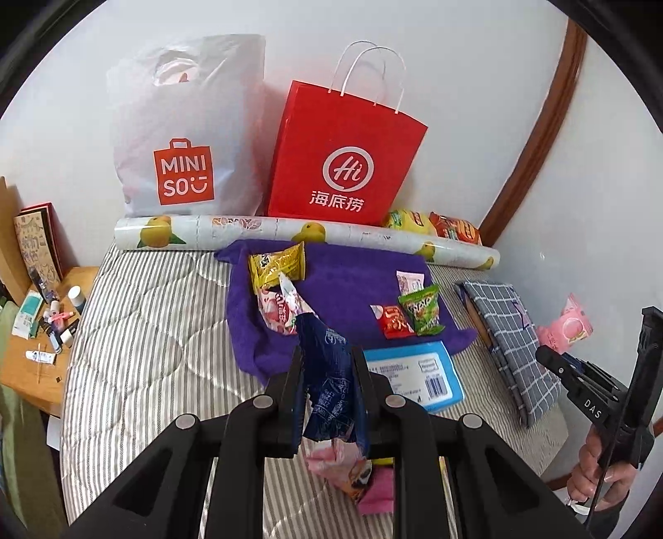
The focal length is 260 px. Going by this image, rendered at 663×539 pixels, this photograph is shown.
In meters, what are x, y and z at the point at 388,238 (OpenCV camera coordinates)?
(0.112, -0.092, 0.452)

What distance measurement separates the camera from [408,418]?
6.6 cm

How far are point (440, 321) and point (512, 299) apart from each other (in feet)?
0.986

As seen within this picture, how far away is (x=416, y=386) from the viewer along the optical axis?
0.260 metres

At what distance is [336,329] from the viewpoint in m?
0.353

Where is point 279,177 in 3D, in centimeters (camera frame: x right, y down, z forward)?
(-7.6, -17.5, 37.2)

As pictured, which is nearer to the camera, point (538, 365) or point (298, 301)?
point (298, 301)

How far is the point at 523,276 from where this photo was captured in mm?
621

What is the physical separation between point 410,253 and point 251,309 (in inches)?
12.89

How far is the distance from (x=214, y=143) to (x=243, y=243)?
15.4 centimetres

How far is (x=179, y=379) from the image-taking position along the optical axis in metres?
0.244

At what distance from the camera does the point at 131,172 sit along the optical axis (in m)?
0.263

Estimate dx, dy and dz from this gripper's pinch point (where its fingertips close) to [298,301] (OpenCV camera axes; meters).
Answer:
(-0.034, -0.019, 0.175)

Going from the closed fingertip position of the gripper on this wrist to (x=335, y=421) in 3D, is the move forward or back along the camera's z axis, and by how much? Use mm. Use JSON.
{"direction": "back", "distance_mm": 30}

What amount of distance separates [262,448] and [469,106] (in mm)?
684

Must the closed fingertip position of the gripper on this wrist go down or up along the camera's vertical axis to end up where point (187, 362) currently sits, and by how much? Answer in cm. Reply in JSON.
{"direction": "down", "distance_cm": 5.3}

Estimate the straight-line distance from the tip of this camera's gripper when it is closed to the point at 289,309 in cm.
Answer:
17.9

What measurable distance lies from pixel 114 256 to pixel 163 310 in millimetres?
160

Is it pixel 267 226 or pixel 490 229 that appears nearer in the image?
pixel 267 226

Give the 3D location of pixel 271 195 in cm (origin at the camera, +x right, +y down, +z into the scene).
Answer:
(-9.3, -15.4, 39.7)

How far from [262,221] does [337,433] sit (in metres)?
0.333

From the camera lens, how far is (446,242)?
51.3cm

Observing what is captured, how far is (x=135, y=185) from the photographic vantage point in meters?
0.280

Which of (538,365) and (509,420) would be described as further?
(538,365)

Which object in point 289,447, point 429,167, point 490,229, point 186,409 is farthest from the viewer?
point 490,229

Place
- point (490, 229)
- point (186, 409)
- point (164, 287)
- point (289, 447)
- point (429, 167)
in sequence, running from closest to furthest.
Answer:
point (289, 447) → point (186, 409) → point (164, 287) → point (429, 167) → point (490, 229)

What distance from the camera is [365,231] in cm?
43.2
